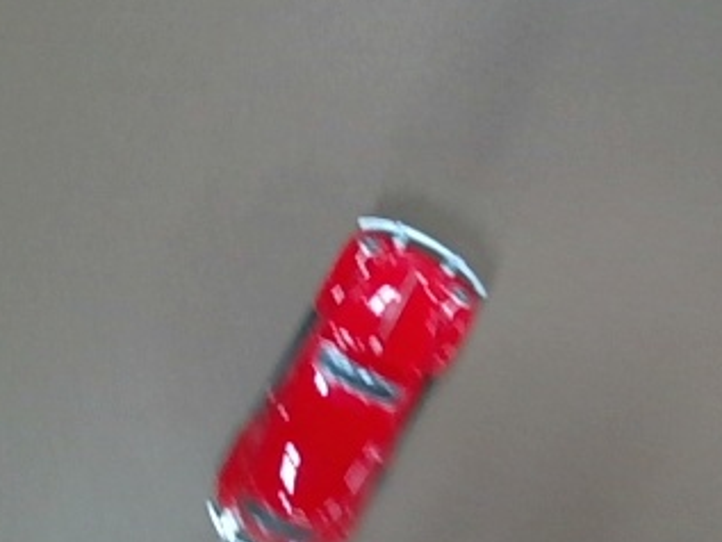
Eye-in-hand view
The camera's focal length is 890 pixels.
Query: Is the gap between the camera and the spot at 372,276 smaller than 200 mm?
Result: No
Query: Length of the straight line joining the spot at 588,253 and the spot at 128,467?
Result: 164 mm
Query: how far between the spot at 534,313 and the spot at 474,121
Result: 62 mm
